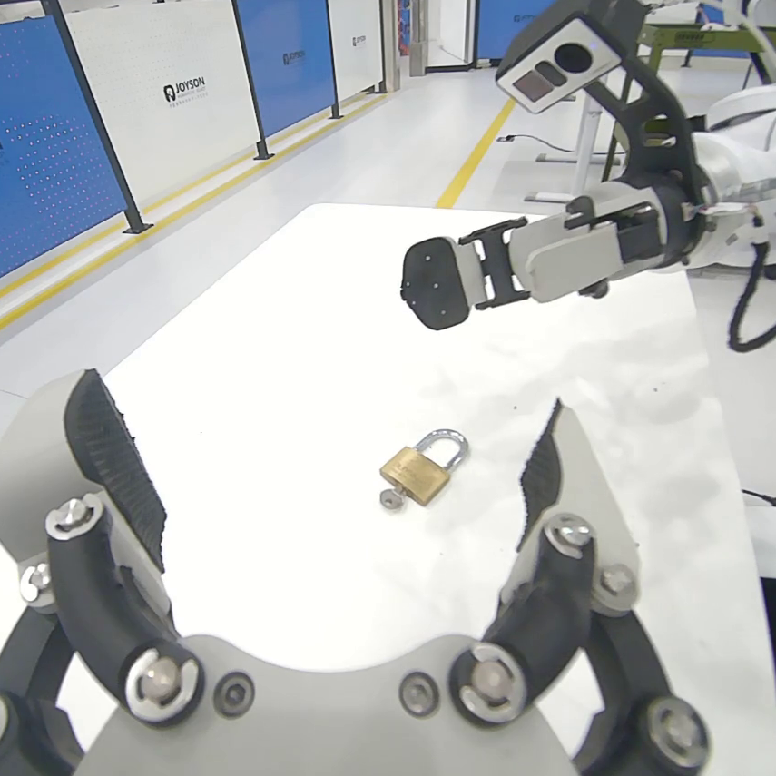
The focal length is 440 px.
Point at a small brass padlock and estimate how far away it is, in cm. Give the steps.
Pixel: (415, 476)
Edge pixels: (402, 449), (441, 489)
Size in the image = √((441 − 402)² + (489 − 449)²) = 56 px
Physical size ≈ 4.3 cm
Distance from the camera = focal length × physical size ÷ size in the image = 440 × 4.3 ÷ 56 = 33.8 cm
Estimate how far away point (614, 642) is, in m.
0.07
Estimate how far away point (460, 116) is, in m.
3.79
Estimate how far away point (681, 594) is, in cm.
25.7
